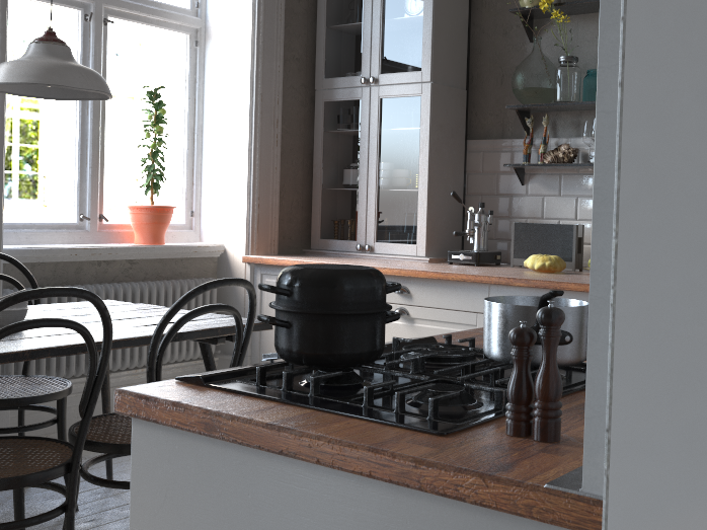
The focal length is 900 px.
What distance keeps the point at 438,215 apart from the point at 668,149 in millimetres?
3935

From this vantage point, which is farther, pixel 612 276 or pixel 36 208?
pixel 36 208

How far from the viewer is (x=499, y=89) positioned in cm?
476

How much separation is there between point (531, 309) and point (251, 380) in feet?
1.45

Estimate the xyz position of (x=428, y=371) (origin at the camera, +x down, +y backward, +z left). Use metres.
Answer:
(0.18, -1.51, -0.13)

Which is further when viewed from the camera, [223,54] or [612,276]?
[223,54]

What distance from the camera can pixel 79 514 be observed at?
10.9 feet

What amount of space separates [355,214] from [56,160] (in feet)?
14.6

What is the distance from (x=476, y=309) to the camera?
390 cm

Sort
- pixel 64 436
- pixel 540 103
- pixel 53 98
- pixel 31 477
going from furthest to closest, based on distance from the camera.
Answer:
1. pixel 540 103
2. pixel 64 436
3. pixel 53 98
4. pixel 31 477

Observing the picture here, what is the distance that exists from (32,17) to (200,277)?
442 centimetres

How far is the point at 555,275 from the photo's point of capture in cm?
394

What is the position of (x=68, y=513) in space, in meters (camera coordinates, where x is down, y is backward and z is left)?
(0.63, -2.39, 0.73)

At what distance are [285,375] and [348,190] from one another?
3.69 meters

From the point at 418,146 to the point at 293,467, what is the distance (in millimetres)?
3647

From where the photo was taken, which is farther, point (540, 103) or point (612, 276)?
point (540, 103)

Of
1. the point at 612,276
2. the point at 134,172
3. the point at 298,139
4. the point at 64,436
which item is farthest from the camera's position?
the point at 134,172

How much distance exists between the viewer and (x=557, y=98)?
433 centimetres

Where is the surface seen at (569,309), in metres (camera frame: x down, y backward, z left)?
(0.07, -1.38, -0.34)

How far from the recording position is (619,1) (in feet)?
2.70

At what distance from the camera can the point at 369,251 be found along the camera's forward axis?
485cm

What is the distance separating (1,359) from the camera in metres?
2.38

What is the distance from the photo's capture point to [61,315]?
3143mm
